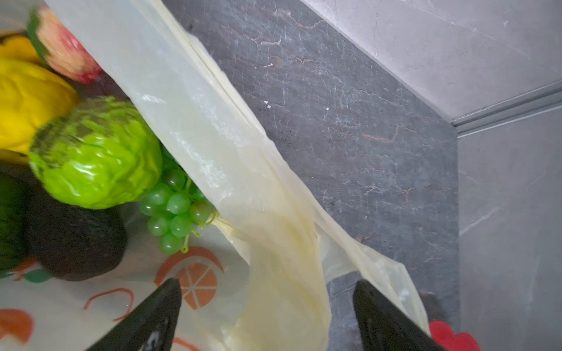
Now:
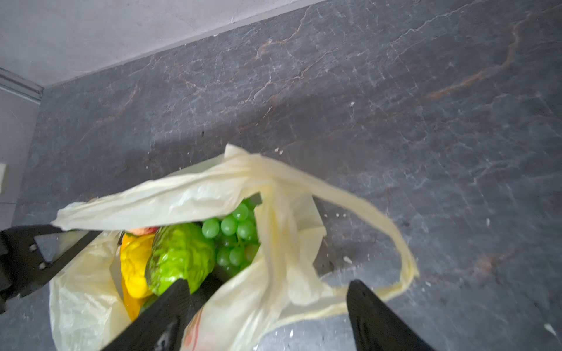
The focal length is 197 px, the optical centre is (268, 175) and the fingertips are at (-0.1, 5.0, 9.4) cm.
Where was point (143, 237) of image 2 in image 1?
[57, 77]
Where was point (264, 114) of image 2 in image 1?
[265, 65]
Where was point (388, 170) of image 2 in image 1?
[333, 165]
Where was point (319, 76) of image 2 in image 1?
[314, 73]
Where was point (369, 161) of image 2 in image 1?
[325, 153]
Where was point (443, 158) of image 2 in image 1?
[359, 173]
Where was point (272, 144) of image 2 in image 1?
[264, 95]
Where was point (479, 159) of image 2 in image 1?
[371, 182]
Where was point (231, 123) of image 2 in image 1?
[229, 46]
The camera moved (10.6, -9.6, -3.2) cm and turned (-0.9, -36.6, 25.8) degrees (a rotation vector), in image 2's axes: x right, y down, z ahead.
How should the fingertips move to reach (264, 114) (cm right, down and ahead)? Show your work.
In image 1: (265, 65)
Lens distortion: small
Without the rotation = (265, 65) rotated by (0.9, 36.6, -25.8) degrees = (342, 30)
Shift in y = 30 - 114 = -84 px
Pixels from centre = 30 - 175 = -145 px
Depth = (focal length × move down - pixels from centre × move ahead) / shift = (197 × (-9.6) - (-145) × (-3.2)) / (-84) = (-1891.2 - 464) / (-84) = -2355.2 / (-84) = 28.0 cm
Right of the camera ≈ -0.6 cm
Down from the camera ≈ -8.1 cm
Offset = (right, down, depth) - fingertips = (-0.6, -8.1, 28.0) - (-0.1, 5.0, 9.4) = (-0.5, -13.1, 18.6) cm
Between the fingers? no
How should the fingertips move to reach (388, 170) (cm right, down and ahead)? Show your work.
In image 1: (333, 165)
Lens distortion: small
Without the rotation = (333, 165) rotated by (0.9, 36.6, -25.8) degrees = (517, 71)
Shift in x = 517 - 388 = 129 px
Pixels from centre = 517 - 268 = 249 px
Depth = (focal length × move right - pixels from centre × move ahead) / shift = (197 × 10.6 - 249 × (-3.2)) / 129 = (2088.2 - (-796.8)) / 129 = 2885 / 129 = 22.4 cm
Right of the camera = (x - centre x) × depth / focal length = (388 - 268) × 22.4 / 197 = 13.6 cm
Down from the camera = (y - centre y) × depth / focal length = (170 - 175) × 22.4 / 197 = -0.6 cm
Offset = (right, down, depth) - fingertips = (13.6, -0.6, 22.4) - (-0.1, 5.0, 9.4) = (13.7, -5.6, 13.0) cm
Between the fingers? no
